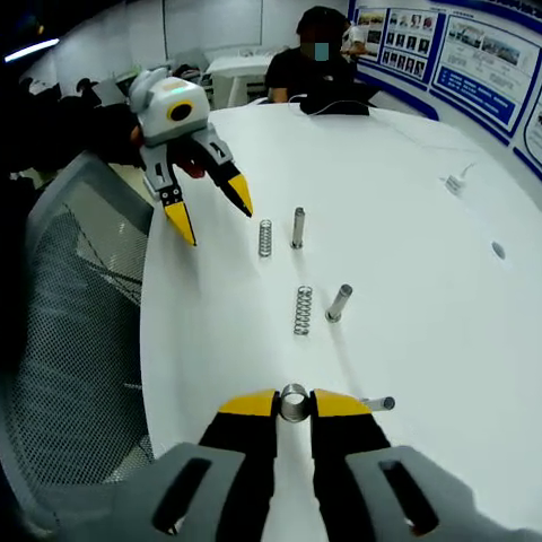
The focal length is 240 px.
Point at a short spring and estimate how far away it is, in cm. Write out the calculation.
Location: (303, 318)
Edge pixels: (301, 335), (305, 286)
Size in pixels = √((305 - 301)² + (335 - 286)²) = 49 px
Real size ≈ 5.3 cm
Depth = focal length · real size / size in pixels = 240 · 5.3 / 49 = 26.0 cm
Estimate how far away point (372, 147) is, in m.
0.47
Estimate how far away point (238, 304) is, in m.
0.25
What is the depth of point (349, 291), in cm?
20.2
